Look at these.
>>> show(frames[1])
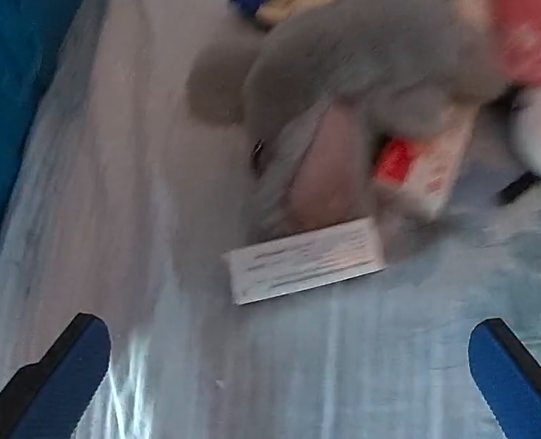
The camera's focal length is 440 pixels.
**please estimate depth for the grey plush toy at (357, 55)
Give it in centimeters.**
Its depth is about 19.0 cm.

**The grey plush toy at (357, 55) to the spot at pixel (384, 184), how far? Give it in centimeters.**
Around 6.8 cm, point to point.

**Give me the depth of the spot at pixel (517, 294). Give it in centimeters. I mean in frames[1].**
I'd estimate 20.8 cm.

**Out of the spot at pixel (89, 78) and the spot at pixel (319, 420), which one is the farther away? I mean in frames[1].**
The spot at pixel (89, 78) is the more distant one.

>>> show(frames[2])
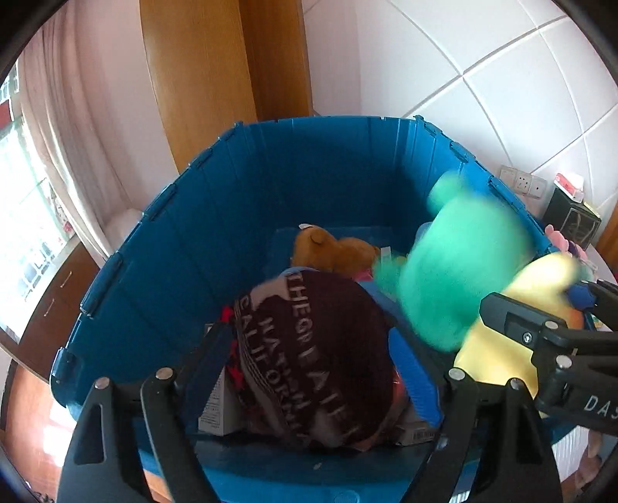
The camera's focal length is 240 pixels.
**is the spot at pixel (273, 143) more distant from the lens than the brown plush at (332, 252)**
yes

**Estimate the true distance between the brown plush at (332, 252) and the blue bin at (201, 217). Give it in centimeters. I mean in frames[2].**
Approximately 22.7 cm.

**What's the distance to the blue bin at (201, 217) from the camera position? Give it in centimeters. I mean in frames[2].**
It's 29.1 cm away.

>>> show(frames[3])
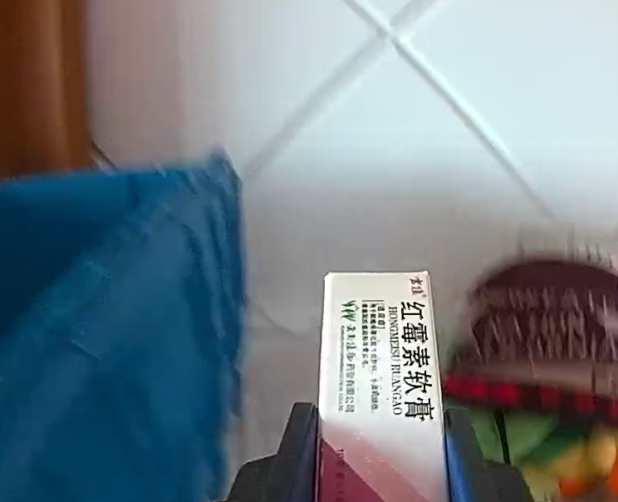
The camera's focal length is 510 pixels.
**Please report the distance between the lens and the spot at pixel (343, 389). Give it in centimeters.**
I'd say 11.7 cm.

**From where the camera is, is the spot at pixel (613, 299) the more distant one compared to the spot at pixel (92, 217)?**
no

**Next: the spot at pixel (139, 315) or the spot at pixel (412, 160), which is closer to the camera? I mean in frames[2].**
The spot at pixel (139, 315), it seems.

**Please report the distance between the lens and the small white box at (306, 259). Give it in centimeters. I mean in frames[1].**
I'd estimate 21.4 cm.

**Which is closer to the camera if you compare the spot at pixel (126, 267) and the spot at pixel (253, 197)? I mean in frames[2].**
I'd say the spot at pixel (126, 267).

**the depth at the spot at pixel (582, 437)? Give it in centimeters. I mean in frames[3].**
Looks like 39.7 cm.

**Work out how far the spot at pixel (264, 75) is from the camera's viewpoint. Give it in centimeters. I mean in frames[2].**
Looks like 42.6 cm.

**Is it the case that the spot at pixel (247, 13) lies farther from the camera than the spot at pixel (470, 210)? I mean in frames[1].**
yes

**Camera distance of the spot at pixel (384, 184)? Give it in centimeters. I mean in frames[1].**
22.1 cm from the camera.

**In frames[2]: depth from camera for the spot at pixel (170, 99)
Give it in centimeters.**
I'd estimate 44.4 cm.

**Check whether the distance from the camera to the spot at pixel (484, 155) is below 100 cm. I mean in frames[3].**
yes

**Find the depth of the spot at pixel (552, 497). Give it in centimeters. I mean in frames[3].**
The camera is 39.8 cm from the spot at pixel (552, 497).

